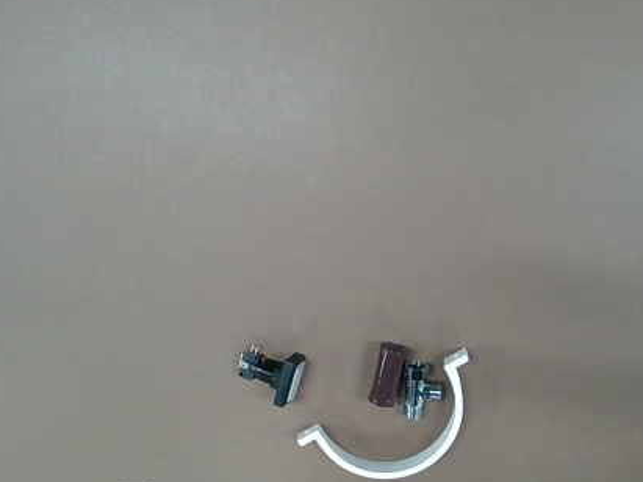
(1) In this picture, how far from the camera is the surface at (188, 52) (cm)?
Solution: Roughly 60.8 centimetres from the viewpoint.
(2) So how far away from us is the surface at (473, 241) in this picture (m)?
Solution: It's roughly 0.596 metres from the lens.
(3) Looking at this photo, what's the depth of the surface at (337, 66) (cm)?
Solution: Approximately 59.2 centimetres.
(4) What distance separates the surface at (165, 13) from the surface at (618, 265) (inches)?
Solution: 19.8 inches or so.
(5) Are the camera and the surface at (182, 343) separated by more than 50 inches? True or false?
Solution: False.
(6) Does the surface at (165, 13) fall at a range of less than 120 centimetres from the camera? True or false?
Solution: True.
